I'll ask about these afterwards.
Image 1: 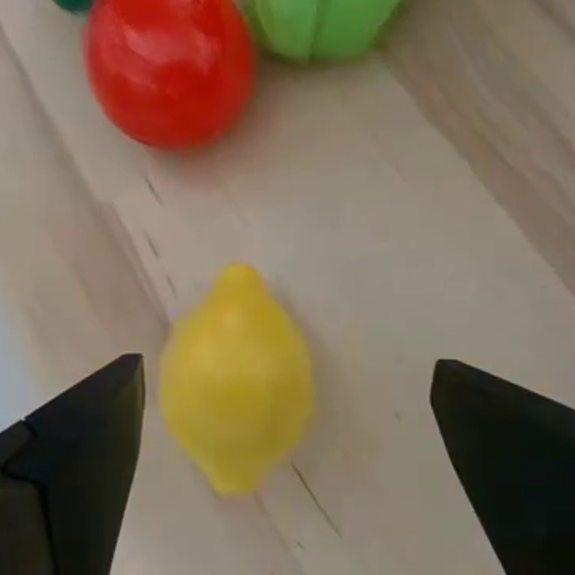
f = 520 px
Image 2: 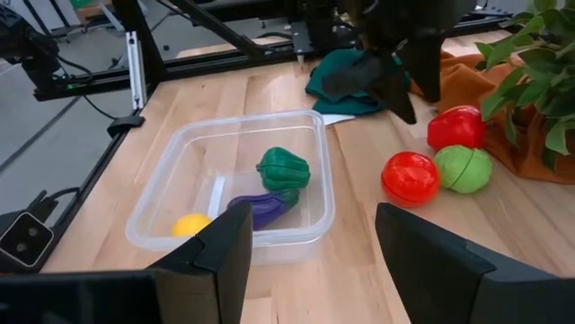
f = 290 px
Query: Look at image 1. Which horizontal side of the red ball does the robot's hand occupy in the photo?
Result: Right
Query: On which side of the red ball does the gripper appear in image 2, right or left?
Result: Left
